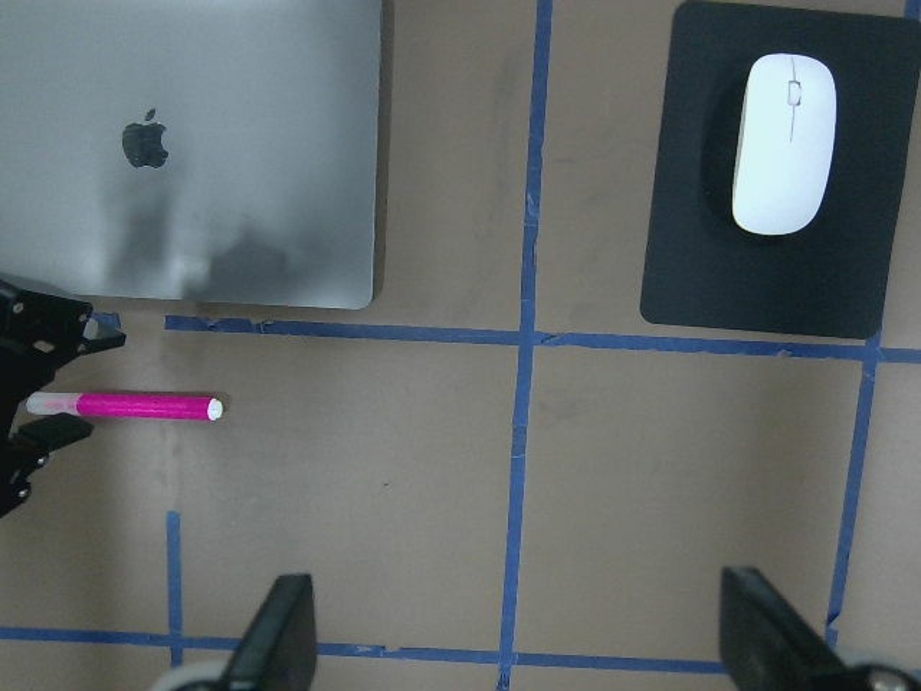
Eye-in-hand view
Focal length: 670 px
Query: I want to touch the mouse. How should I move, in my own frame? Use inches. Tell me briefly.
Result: 7.4 inches right, 5.9 inches up and 10.9 inches forward, gripper frame.
